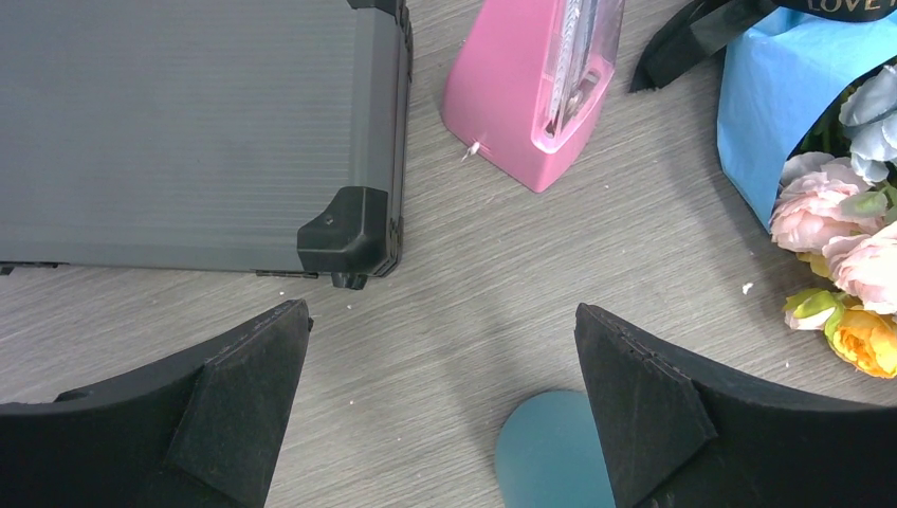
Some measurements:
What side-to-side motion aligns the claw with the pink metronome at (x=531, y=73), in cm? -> Right: 4.9 cm
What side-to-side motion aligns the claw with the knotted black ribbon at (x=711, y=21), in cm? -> Right: 18.4 cm
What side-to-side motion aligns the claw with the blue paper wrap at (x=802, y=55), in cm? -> Right: 21.5 cm
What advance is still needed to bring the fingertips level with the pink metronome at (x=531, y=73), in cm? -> 15.3 cm
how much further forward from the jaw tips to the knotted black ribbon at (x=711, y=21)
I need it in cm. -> 23.9 cm
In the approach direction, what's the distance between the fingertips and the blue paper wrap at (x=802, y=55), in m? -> 0.182 m
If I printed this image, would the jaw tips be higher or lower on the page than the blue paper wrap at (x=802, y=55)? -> Lower
